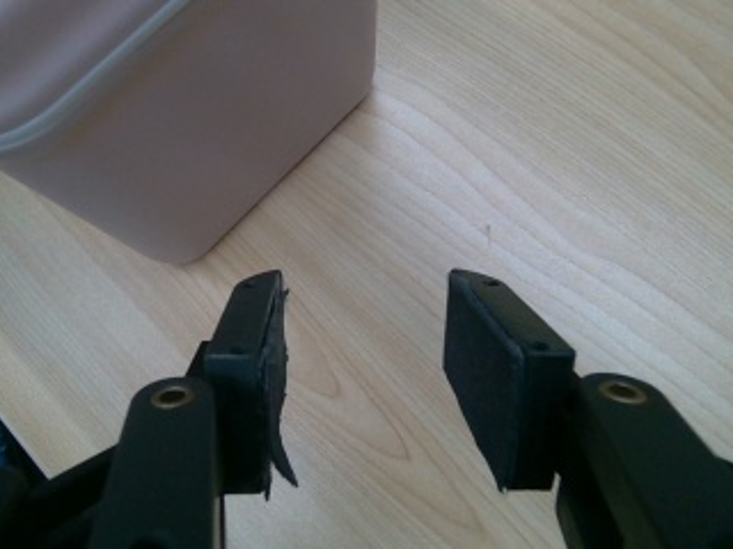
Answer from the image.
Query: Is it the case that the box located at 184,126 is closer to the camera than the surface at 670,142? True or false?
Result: True.
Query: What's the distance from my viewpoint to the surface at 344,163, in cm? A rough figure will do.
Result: Maybe 25 centimeters.
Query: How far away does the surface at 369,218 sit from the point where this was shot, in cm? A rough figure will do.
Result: Approximately 24 centimeters.
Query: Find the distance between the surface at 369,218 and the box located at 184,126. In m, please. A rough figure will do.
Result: The distance is about 0.11 meters.
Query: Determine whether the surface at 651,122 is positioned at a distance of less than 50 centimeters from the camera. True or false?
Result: True.
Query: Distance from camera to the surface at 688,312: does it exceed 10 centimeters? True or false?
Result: True.
